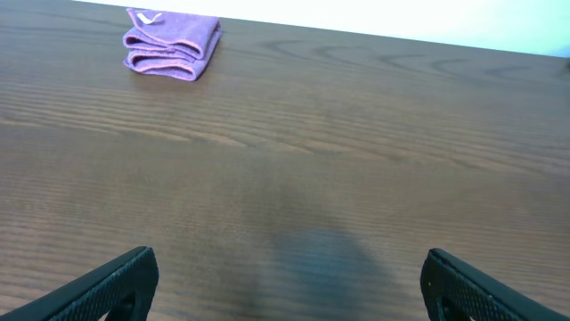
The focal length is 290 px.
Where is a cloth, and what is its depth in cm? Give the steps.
Position in the image: (171, 39)
Edge pixels: (123, 39), (213, 50)
Apparent size = √((213 - 123)² + (50 - 39)²) = 91 px
True size ≈ 12.0 cm
Distance = focal length · true size / apparent size = 290 · 12.0 / 91 = 38.2 cm
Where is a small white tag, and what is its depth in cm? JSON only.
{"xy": [147, 21], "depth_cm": 42.3}
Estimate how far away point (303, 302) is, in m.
0.214
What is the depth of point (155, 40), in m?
0.382
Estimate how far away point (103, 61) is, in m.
0.411
